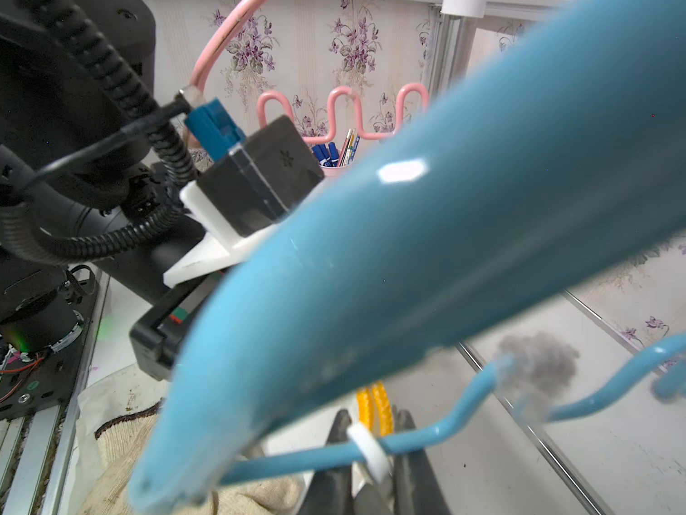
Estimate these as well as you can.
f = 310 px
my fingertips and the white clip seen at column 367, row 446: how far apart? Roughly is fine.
It measures 2 cm.

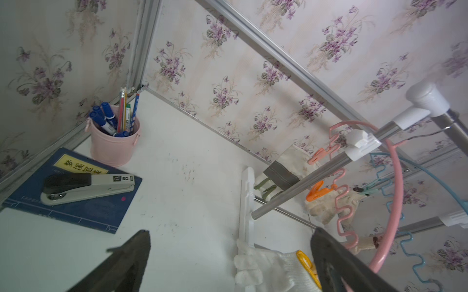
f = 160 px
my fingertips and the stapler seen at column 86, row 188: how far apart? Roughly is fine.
It measures 37 cm.

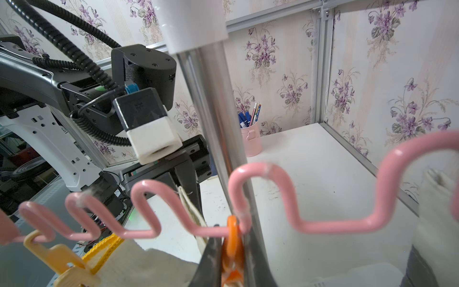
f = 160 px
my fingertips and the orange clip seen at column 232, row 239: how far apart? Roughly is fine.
It measures 2 cm.

